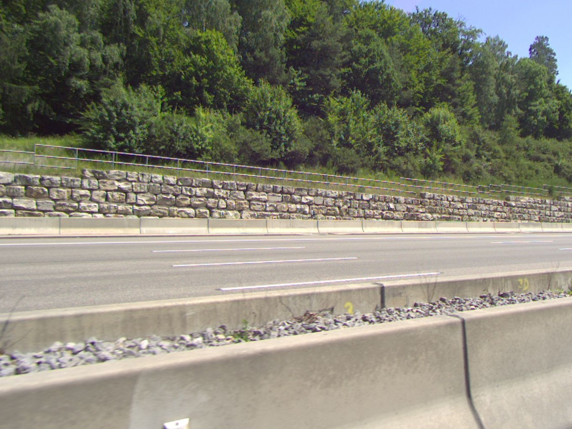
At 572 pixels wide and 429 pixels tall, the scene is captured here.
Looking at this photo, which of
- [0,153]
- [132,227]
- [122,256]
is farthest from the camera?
[0,153]

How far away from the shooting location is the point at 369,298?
13.3 feet

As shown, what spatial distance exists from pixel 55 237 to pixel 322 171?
1986 centimetres

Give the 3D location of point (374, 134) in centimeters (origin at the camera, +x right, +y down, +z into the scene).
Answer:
(866, -750, 4265)

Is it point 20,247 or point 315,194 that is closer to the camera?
point 20,247

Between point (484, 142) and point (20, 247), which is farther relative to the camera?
point (484, 142)

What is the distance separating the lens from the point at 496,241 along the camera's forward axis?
2169 cm

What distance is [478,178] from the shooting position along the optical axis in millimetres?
46386

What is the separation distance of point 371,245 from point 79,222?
43.8 ft

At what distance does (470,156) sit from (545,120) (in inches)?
1516

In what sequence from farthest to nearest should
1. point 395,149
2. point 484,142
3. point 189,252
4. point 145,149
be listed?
point 484,142
point 395,149
point 145,149
point 189,252

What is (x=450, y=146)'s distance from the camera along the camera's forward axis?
47.8 meters

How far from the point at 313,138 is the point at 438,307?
3487 centimetres

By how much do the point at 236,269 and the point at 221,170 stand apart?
21705 mm

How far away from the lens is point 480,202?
137 feet

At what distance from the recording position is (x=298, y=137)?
3682 centimetres

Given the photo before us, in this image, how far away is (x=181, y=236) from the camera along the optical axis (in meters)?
20.0

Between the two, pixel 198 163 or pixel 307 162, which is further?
pixel 307 162

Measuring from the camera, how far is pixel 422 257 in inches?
550

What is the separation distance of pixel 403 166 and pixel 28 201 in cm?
3183

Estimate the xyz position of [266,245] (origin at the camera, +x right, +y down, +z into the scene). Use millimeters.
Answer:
(-742, 1104, 16489)

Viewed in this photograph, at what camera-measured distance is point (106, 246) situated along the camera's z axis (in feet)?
49.4

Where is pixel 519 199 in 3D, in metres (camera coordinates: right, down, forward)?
(24.05, -1.49, 45.07)
